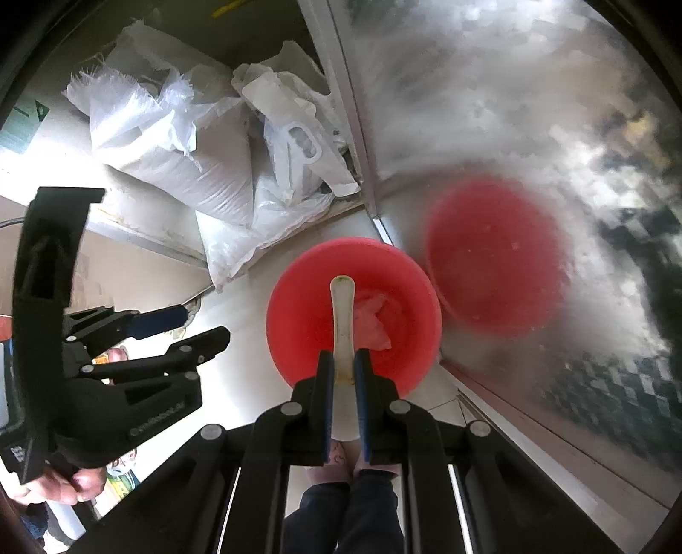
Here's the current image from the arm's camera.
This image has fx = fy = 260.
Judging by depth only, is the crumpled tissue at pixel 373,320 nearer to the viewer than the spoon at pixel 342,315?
no

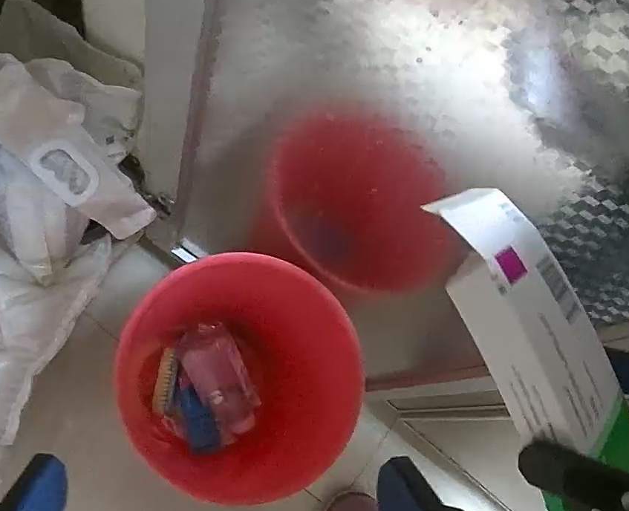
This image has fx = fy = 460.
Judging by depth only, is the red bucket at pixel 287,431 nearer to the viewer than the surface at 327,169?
no

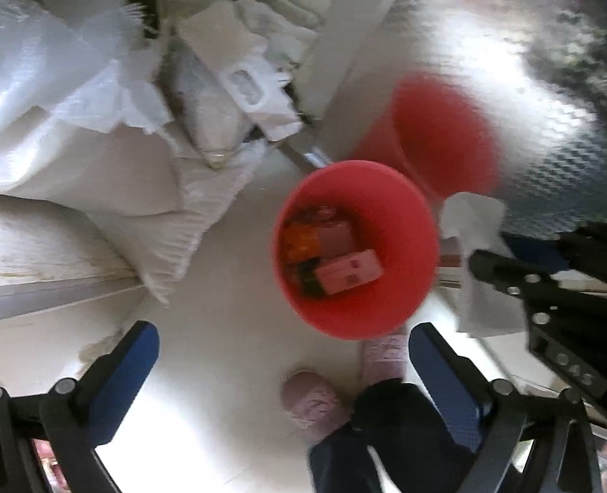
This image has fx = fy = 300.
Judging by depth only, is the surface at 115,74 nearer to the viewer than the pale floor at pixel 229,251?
yes

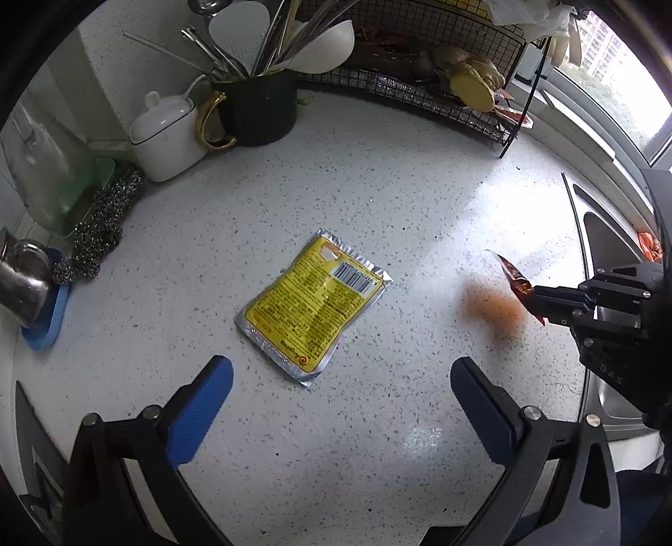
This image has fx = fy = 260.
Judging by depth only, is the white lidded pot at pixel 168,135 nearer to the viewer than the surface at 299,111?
yes

